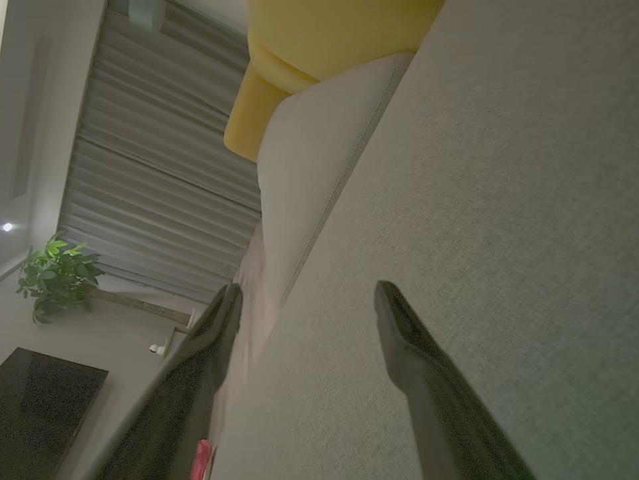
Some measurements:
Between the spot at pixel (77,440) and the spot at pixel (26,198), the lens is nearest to the spot at pixel (77,440).
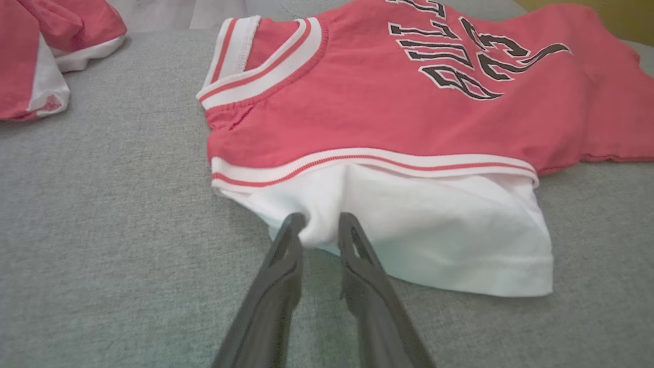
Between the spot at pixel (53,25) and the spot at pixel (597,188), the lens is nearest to the spot at pixel (597,188).
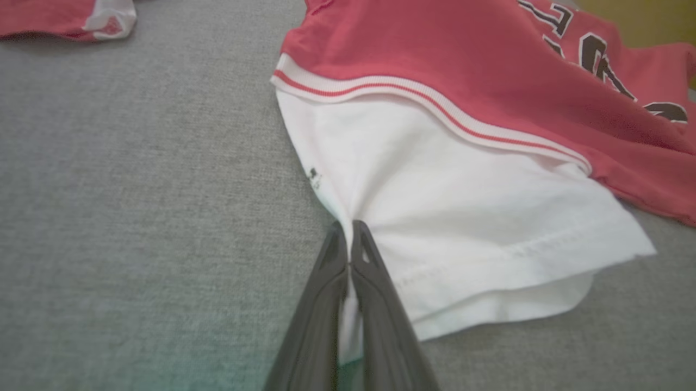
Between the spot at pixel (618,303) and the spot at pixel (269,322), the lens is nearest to the spot at pixel (269,322).
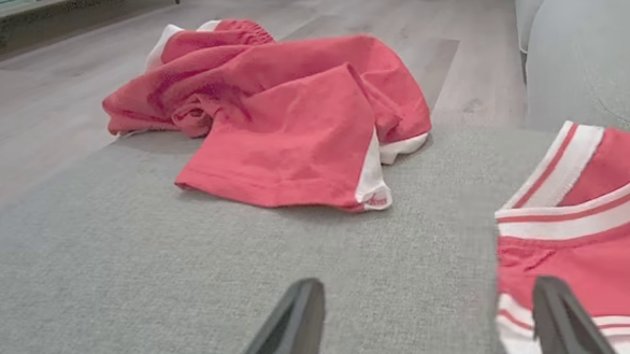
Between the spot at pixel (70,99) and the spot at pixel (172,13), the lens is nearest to the spot at pixel (70,99).
